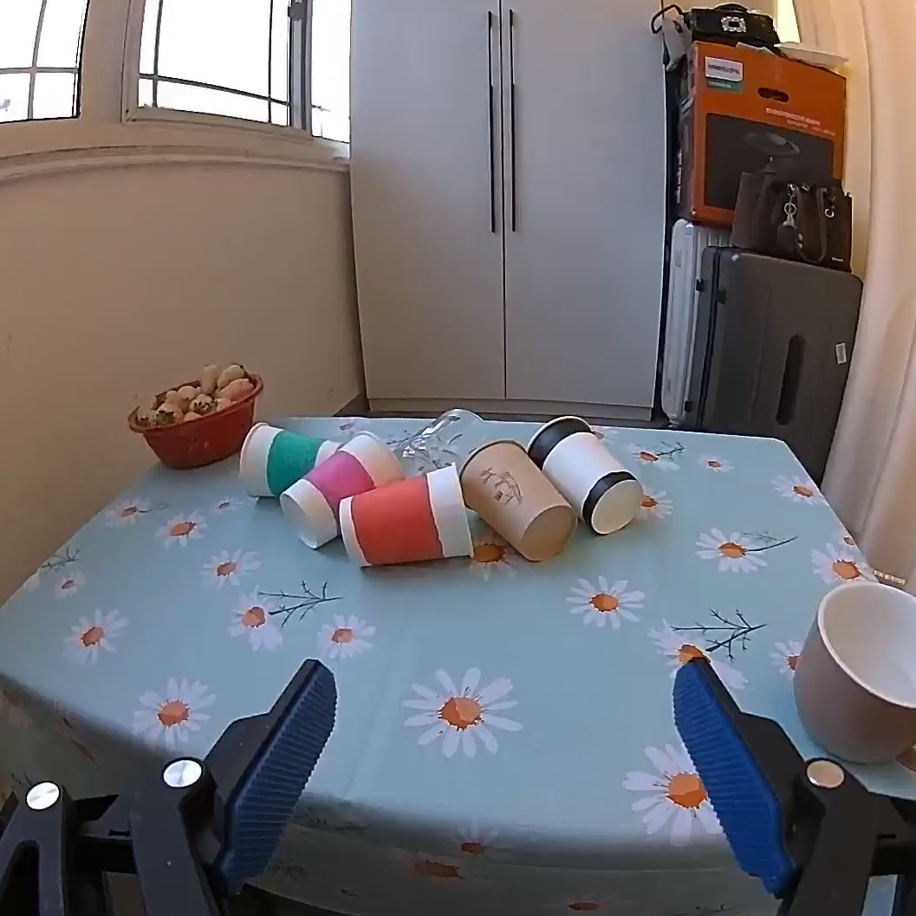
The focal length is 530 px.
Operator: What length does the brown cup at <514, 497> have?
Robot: approx. 10.4 centimeters
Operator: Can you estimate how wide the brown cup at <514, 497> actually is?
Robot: approx. 5.6 centimeters
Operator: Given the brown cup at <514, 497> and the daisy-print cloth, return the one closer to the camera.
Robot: the daisy-print cloth
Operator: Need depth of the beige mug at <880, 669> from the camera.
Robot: approx. 26.1 centimeters
